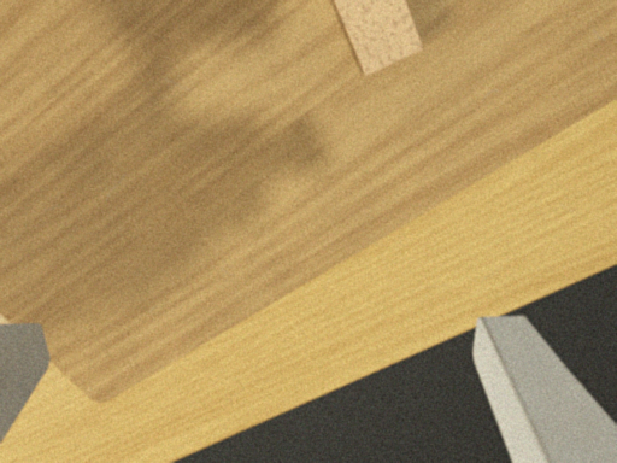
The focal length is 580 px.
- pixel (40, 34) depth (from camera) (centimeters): 38.9
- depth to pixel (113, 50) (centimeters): 39.0
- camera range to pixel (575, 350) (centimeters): 133.9
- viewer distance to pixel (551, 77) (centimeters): 37.9
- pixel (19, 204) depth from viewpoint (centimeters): 44.5
